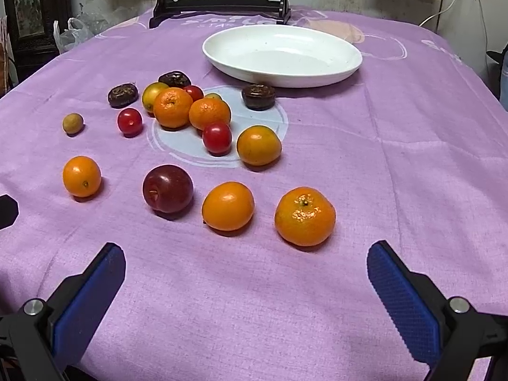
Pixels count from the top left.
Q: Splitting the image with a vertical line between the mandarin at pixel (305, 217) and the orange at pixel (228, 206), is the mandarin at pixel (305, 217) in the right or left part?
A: right
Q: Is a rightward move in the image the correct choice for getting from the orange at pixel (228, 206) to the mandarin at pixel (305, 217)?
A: yes
